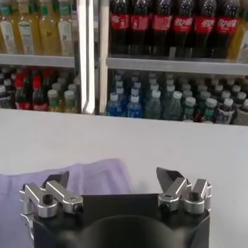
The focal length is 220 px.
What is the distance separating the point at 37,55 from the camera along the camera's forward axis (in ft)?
2.65

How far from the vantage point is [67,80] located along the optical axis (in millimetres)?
1014

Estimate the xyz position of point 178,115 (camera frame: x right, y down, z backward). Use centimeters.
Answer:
(21.8, -3.6, -91.5)

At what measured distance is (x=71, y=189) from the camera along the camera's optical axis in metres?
0.21

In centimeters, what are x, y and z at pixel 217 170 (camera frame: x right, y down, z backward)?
(10.0, 5.1, -24.8)

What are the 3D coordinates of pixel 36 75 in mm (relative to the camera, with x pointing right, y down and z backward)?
(-386, -211, -954)

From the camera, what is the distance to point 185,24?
2.471ft

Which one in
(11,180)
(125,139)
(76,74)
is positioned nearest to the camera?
(11,180)

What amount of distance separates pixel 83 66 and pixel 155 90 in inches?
12.71

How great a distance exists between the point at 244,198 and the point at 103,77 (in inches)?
27.21

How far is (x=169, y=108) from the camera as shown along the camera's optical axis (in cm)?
90.7

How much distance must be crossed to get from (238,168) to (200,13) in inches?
25.42

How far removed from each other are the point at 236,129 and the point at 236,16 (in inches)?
22.94

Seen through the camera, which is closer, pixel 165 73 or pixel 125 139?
pixel 125 139

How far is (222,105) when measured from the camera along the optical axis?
2.887 feet

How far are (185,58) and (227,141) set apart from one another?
0.59 metres

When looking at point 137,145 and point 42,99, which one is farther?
point 42,99

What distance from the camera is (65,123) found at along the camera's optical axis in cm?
30.6

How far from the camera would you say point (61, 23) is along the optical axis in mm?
759

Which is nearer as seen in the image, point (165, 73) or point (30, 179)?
point (30, 179)

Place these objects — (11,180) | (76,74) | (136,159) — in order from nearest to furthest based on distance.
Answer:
(11,180) < (136,159) < (76,74)

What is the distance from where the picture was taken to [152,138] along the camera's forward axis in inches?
11.39

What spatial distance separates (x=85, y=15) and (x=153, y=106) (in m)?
0.42
